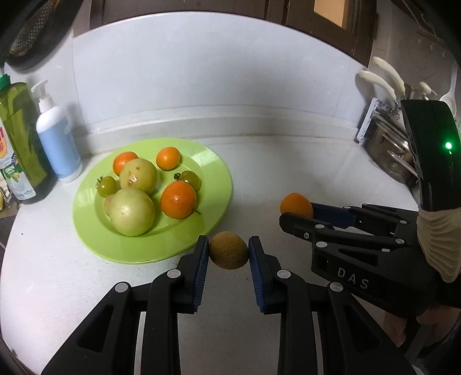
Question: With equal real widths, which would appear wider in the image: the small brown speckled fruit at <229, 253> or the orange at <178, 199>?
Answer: The small brown speckled fruit.

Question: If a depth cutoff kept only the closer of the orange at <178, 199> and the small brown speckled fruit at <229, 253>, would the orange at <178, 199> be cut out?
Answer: Yes.

